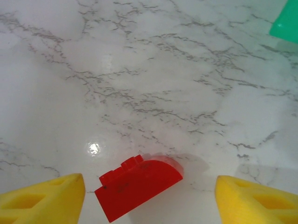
The left/right gap between the gripper fingers and the red curved lego at pixel (139,185) measures 6 mm to the left.
The fingertips would draw even with the red curved lego at pixel (139,185) after a forward move of 12 mm.
